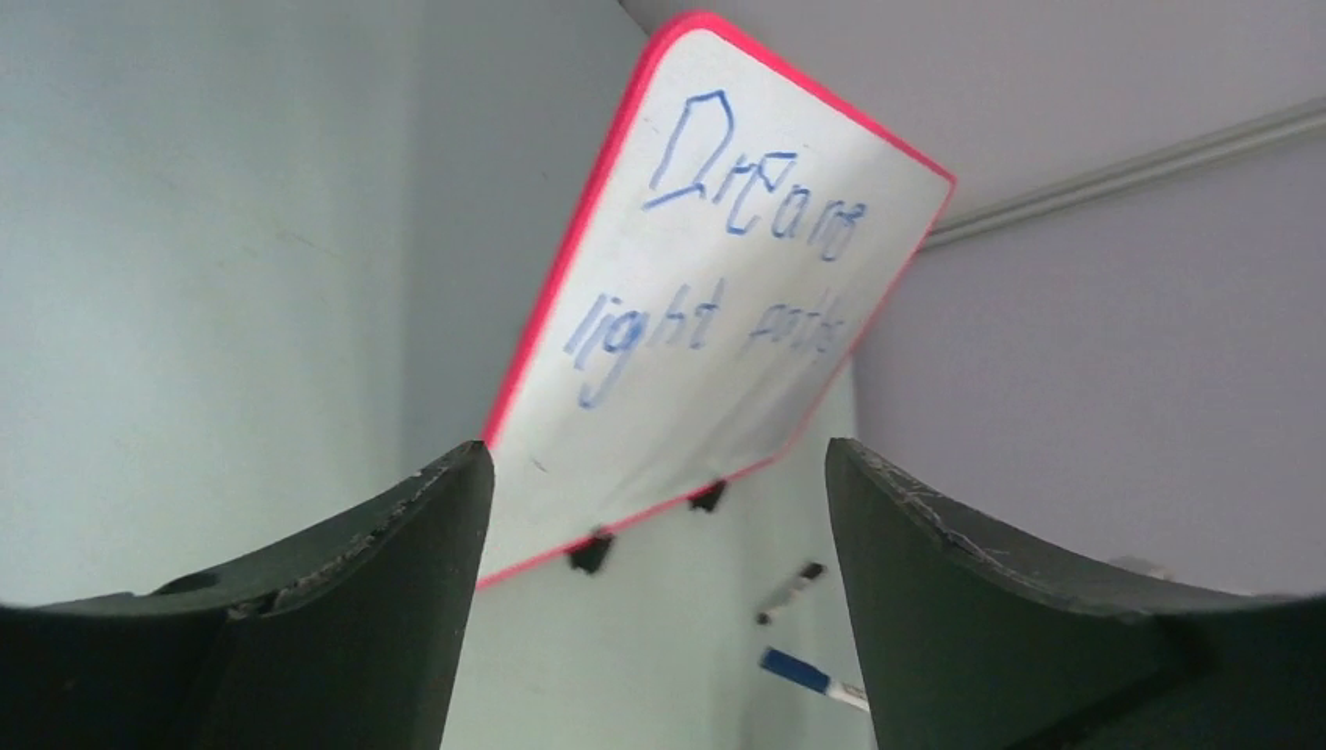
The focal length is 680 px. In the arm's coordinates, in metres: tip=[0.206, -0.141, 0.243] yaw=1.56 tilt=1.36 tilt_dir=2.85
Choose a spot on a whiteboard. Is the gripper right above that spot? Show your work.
Whiteboard: at (762, 207)
Spot straight below the gripper: (222, 538)
Offset right in the image ≈ 0.140 m
Offset up in the image ≈ 0.161 m
Image right, in the arm's axes = (cos(yaw), sin(yaw)) = (cos(1.56), sin(1.56)) = (0.011, 1.000)
Image up, in the arm's axes = (-sin(yaw), cos(yaw)) = (-1.000, 0.011)
Move = offset right × image right + offset up × image up = 0.140 × (0.011, 1.000) + 0.161 × (-1.000, 0.011) = (-0.159, 0.142) m
New position = tip + move = (0.206, -0.141) + (-0.159, 0.142) = (0.047, 0.001) m
Distance to move = √((-0.159)² + 0.142²) = 0.213 m
Lined up (within 0.02 m)? 0.213 ≥ 0.02, so no
